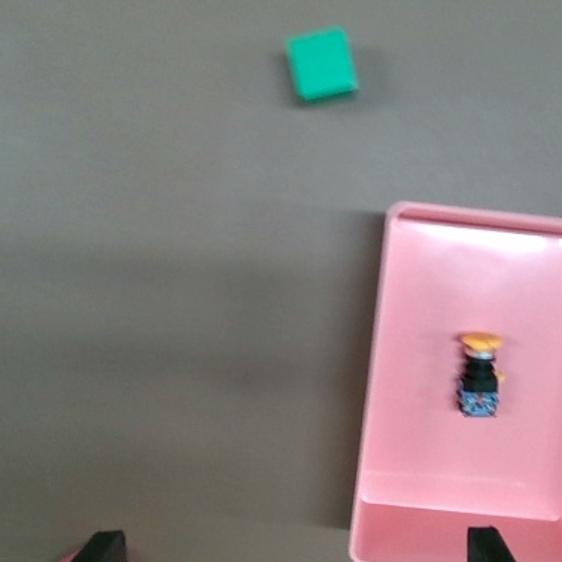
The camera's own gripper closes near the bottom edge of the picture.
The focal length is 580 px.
How far must the end effector travel sideways and vertically to aim directly at the green cube?
(A) right: 0 inches; down: 10 inches
(B) right: 0 inches; up: 10 inches
B
What distance separates the green cube from the camera?
(A) 19 inches
(B) 63 inches
(C) 11 inches
(D) 35 inches
A
